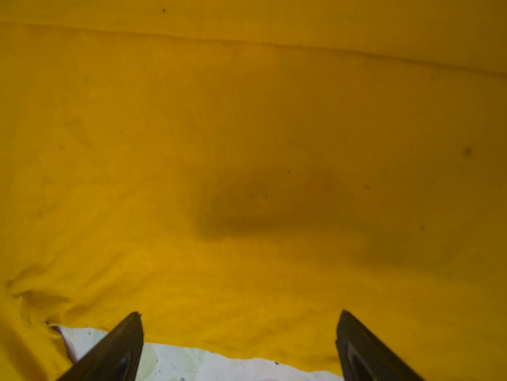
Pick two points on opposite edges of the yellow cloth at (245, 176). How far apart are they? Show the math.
Actual span ≈ 18.3 cm
Edge pixels: (245, 42), (245, 357)
Span in pixels = 357 - 42 = 315 px
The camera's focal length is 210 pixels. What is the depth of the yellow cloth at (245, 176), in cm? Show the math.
Depth = focal length * actual span / span in pixels = 210 * 18.3 / 315 = 12.2 cm
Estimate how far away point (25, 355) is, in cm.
18.4
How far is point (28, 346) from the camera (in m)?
0.18
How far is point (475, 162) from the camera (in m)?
0.10
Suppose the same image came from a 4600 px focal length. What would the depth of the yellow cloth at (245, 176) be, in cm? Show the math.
Depth = focal length * actual span / span in pixels = 4600 * 18.3 / 315 = 267.2 cm
